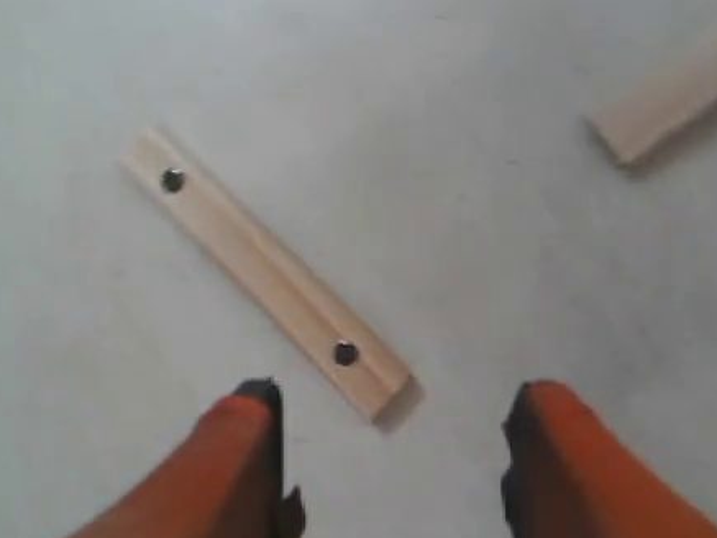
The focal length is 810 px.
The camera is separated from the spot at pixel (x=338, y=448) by 245mm.
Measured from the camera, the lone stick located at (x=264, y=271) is 245mm away.
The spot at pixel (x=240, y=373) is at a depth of 252mm.
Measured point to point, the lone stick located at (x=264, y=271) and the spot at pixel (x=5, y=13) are 125mm apart.
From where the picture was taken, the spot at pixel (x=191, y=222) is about 254mm away.
